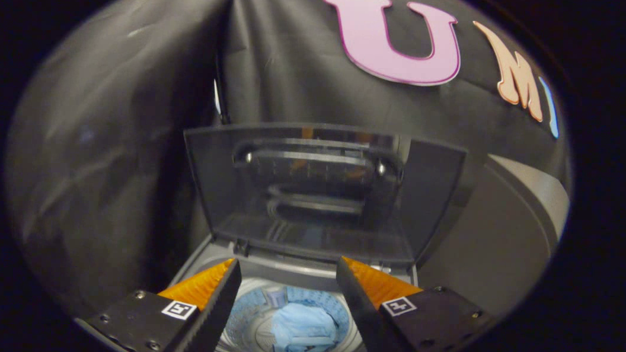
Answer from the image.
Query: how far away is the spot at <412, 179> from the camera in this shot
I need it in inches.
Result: 8.1 in
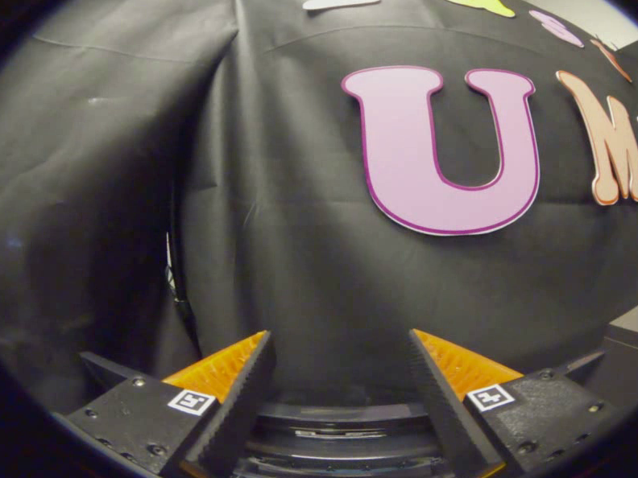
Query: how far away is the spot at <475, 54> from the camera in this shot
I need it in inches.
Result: 11.2 in
